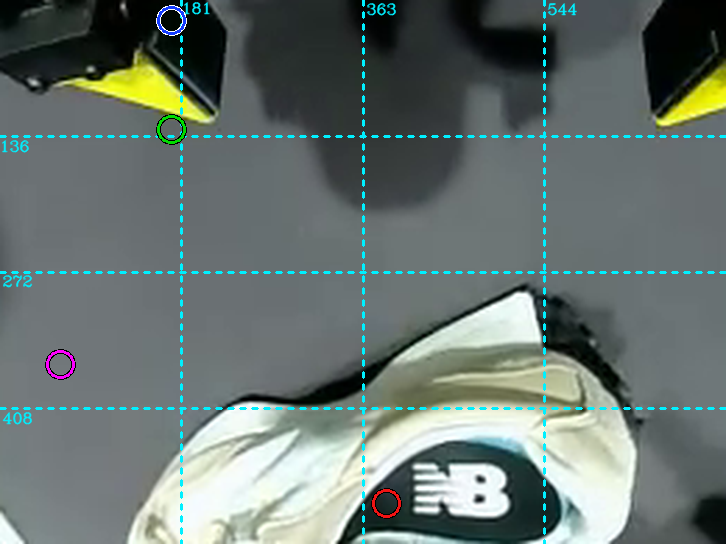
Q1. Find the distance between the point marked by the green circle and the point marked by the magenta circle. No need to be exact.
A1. 16cm

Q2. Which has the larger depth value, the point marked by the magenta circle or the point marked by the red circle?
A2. the point marked by the magenta circle

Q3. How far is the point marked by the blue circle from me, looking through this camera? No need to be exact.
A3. 9cm

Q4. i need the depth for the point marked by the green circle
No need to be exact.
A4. 27cm

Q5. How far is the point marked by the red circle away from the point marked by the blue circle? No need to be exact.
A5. 22cm

